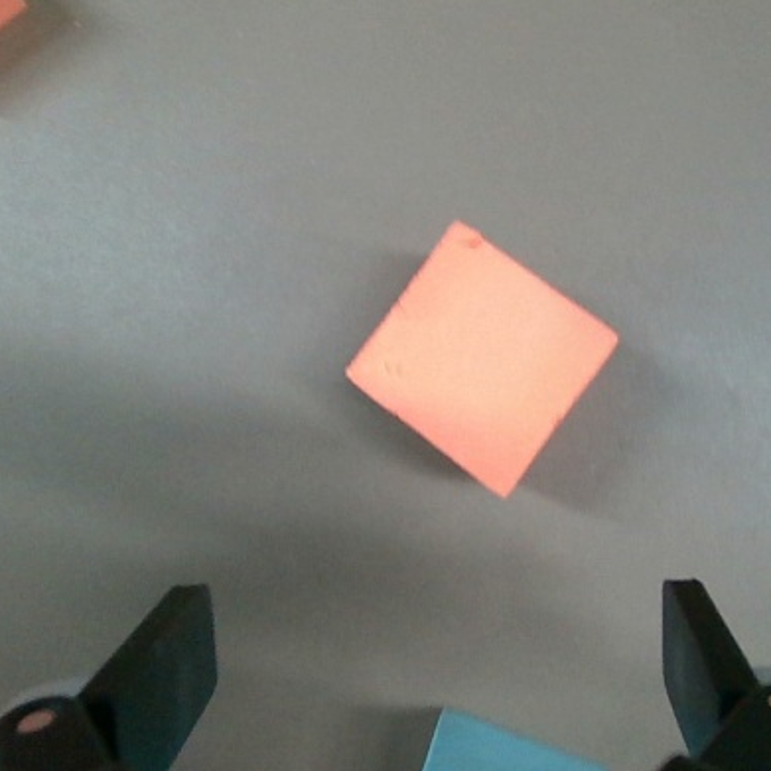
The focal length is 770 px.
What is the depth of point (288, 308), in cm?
29.7
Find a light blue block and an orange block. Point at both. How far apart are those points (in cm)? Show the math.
Light blue block: at (474, 752), depth ≈ 25.1 cm
Orange block: at (482, 353), depth ≈ 23.5 cm
Gap in the image plane ≈ 13.3 cm
Depth gap = 25.1 - 23.5 = 1.6 cm
Total distance = sqrt(gap in the image plane^2 + depth gap^2) = sqrt(13.3^2 + 1.6^2) = 13.4 cm
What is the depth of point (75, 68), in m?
0.32
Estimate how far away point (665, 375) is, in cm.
28.6
